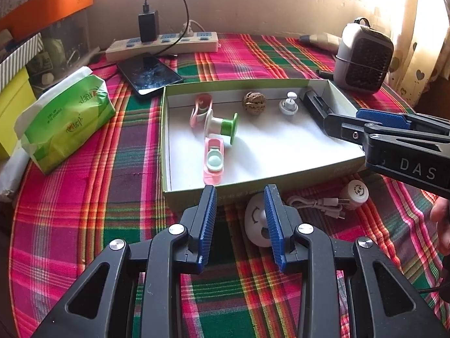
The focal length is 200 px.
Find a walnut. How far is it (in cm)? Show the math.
Location: (255, 102)
Endpoints: (252, 115), (254, 92)
Span in the image = √((254 − 252)² + (115 − 92)²) = 23 px
True span ≈ 2.8 cm
Distance from the camera = focal length × true span / span in the image = 200 × 2.8 / 23 = 24.3 cm
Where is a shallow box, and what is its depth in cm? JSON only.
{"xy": [256, 182], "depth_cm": 15.0}
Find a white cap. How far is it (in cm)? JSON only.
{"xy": [357, 193], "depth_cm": 16.7}
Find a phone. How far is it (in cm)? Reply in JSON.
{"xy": [149, 75], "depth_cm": 29.3}
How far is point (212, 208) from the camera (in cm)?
10.2
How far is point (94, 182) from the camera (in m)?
0.165
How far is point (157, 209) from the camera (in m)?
0.159
